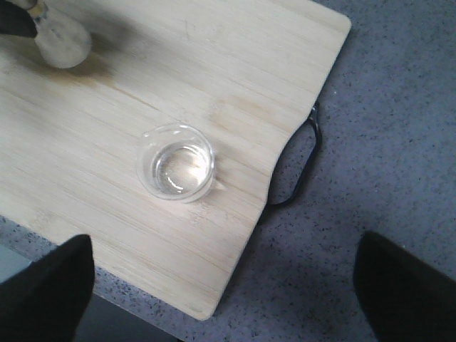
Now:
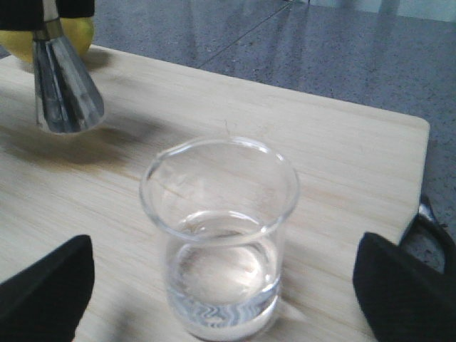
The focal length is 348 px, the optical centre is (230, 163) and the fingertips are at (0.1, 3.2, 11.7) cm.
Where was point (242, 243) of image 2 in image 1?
[195, 149]
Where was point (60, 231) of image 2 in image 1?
[84, 137]
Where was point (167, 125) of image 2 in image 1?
[138, 28]
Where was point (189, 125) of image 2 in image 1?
[156, 28]
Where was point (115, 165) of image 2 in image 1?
[106, 78]
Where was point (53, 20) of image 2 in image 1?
[31, 7]
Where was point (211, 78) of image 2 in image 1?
out of view
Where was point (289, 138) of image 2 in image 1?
[236, 45]
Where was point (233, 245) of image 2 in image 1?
[189, 153]
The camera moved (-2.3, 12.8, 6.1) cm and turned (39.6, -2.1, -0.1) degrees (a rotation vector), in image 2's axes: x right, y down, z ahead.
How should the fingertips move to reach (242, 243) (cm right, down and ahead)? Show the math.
Match in image 1: (195, 149)
Lens distortion: small
Without the rotation = (195, 149) rotated by (-39.6, 2.1, 0.1) degrees = (201, 428)
Shift in y = 428 − 243 = 185 px
Pixels from centre = 428 − 163 = 265 px
Depth = (focal length × move down − pixels from centre × move ahead) ÷ shift = (348 × 12.8 − 265 × 6.1) ÷ 185 = (4454.4 − 1616.5) ÷ 185 = 2837.9 ÷ 185 = 15.3 cm
Right of the camera = (x − centre x) × depth ÷ focal length = (242 − 230) × 15.3 ÷ 348 = 0.5 cm
Down from the camera = (y − centre y) × depth ÷ focal length = (243 − 163) × 15.3 ÷ 348 = 3.5 cm
Offset = (right, down, depth) − fingertips = (0.5, 3.5, 15.3) − (0.1, 3.2, 11.7) = (0.4, 0.3, 3.6) cm
Between the fingers? no
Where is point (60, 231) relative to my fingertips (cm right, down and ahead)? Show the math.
Match in image 1: (84, 137)
Lens distortion: small
Without the rotation = (84, 137) rotated by (-39.6, 2.1, 0.1) degrees = (69, 407)
Shift in y = 407 − 231 = 176 px
Pixels from centre = 407 − 163 = 244 px
Depth = (focal length × move down − pixels from centre × move ahead) ÷ shift = (348 × 12.8 − 244 × 6.1) ÷ 176 = (4454.4 − 1488.4) ÷ 176 = 2966 ÷ 176 = 16.9 cm
Right of the camera = (x − centre x) × depth ÷ focal length = (60 − 230) × 16.9 ÷ 348 = -8.3 cm
Down from the camera = (y − centre y) × depth ÷ focal length = (231 − 163) × 16.9 ÷ 348 = 3.3 cm
Offset = (right, down, depth) − fingertips = (-8.3, 3.3, 16.9) − (0.1, 3.2, 11.7) = (-8.4, 0.1, 5.2) cm
Between the fingers? no
